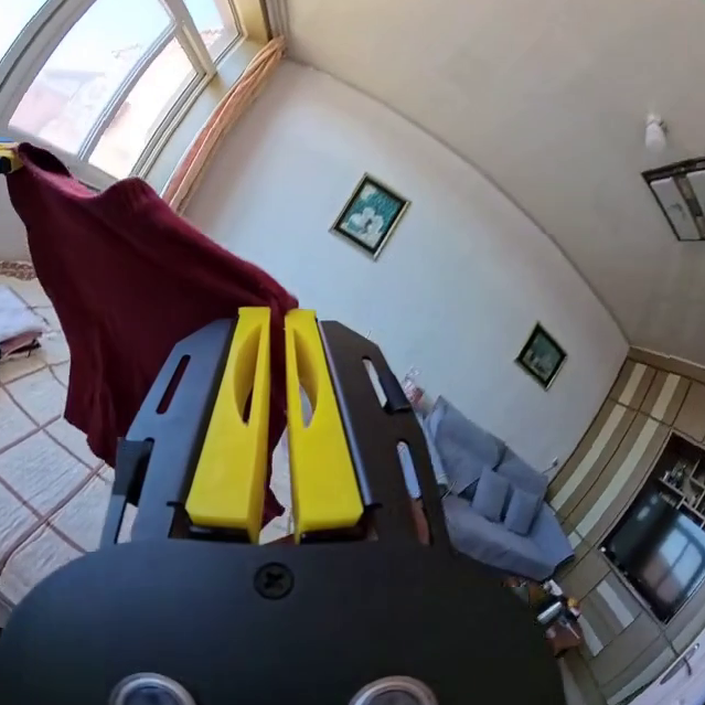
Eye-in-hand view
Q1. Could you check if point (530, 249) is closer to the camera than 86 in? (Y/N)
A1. N.

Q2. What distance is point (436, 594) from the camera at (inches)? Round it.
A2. 2

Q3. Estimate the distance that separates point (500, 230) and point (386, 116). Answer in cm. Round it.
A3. 158

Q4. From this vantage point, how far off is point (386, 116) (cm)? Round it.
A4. 253

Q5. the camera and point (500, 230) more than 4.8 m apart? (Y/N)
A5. N.

